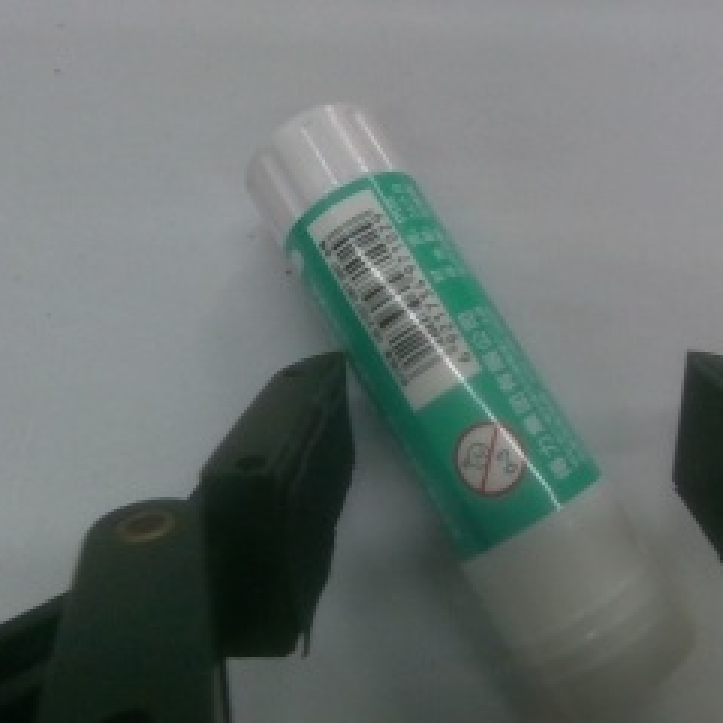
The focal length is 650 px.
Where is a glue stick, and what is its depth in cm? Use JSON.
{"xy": [564, 579], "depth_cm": 8.6}
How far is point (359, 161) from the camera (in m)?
0.099
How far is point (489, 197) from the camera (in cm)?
12.6
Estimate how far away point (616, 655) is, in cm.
8.4
